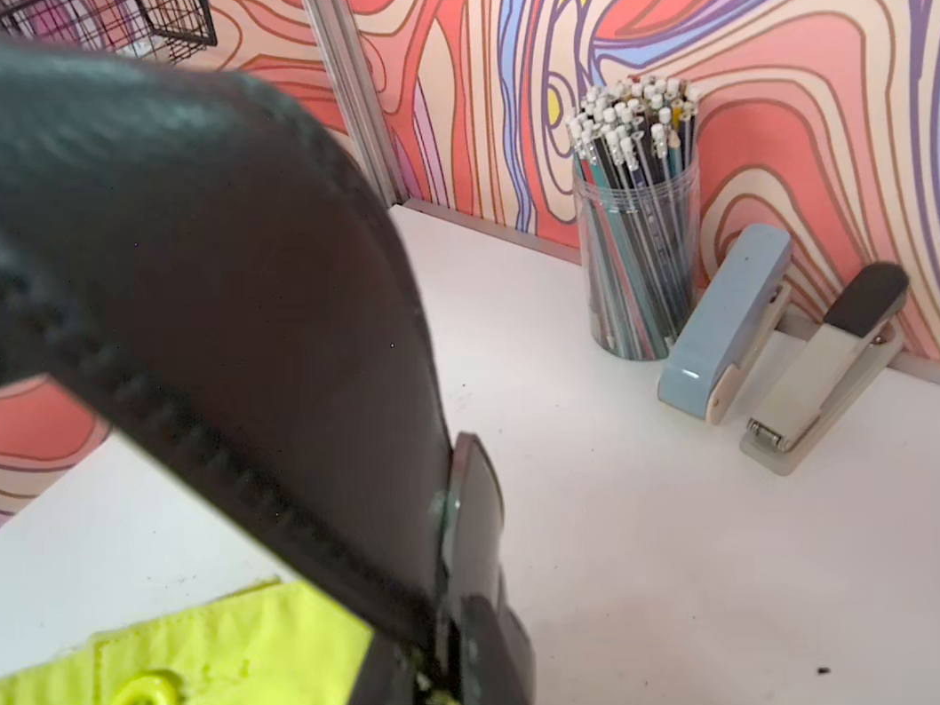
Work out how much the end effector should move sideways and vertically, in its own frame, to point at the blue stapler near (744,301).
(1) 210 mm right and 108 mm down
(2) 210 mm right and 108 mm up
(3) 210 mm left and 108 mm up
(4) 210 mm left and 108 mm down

1

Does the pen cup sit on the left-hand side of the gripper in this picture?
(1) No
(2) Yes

1

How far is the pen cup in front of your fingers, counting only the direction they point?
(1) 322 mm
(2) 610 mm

1

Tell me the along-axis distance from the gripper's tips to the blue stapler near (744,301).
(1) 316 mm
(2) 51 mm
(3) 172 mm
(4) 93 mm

1

